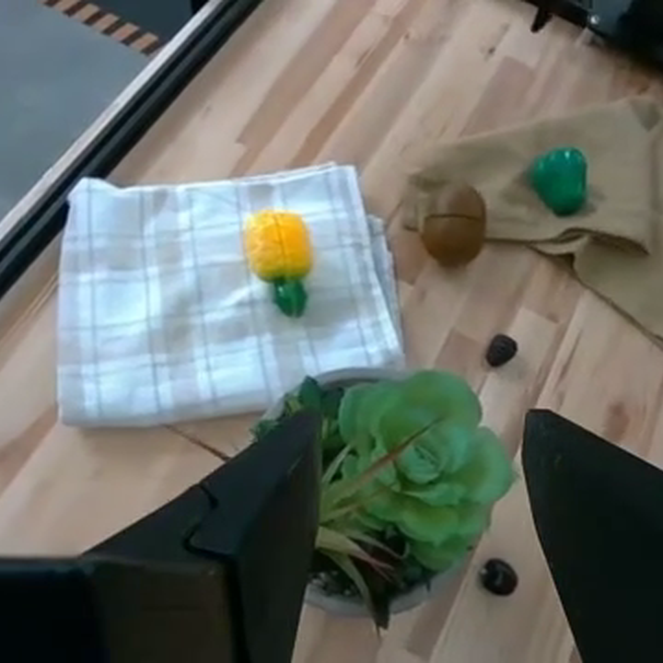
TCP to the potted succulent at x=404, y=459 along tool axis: 160 millimeters.
